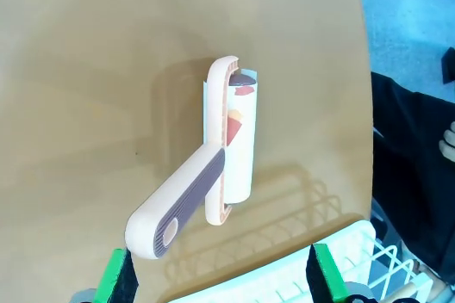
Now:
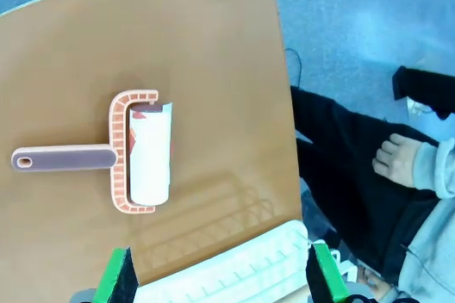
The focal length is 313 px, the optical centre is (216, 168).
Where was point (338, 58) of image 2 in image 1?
[388, 36]
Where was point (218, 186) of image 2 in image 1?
[282, 180]
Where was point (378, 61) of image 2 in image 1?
[428, 41]
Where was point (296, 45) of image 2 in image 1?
hidden
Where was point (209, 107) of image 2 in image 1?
[276, 81]
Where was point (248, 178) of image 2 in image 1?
[318, 171]
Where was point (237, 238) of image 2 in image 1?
[298, 240]
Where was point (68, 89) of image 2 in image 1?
[91, 56]
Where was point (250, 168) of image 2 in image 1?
[320, 158]
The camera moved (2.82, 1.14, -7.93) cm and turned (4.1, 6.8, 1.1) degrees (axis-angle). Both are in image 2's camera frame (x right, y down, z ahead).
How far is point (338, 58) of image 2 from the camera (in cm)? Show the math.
Match in image 1: (388, 36)
Lens distortion: too large to triangulate
Depth by eye: about 144.1 cm
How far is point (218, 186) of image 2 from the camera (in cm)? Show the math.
Match in image 1: (282, 180)
Lens distortion: small
Corrected for the turn = (282, 180) rotated by (-4.1, -6.8, -1.1) degrees = (245, 201)
Disparity in x = 245 - 218 = 27 px
Pixels from centre = 245 - 216 = 29 px
Depth = (focal length * move right - pixels from centre * move ahead) / disparity = (313 * 2.82 - 29 * (-7.93)) / 27 = (882.66 - (-229.97)) / 27 = 1112.63 / 27 = 41.2 cm
